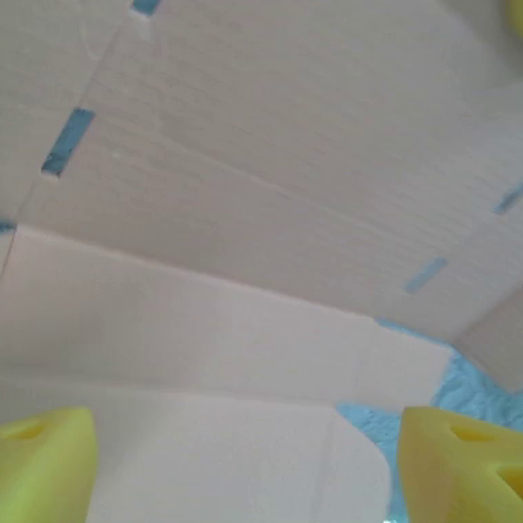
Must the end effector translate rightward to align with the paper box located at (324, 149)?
Yep.

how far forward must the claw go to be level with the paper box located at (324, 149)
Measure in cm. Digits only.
7.5

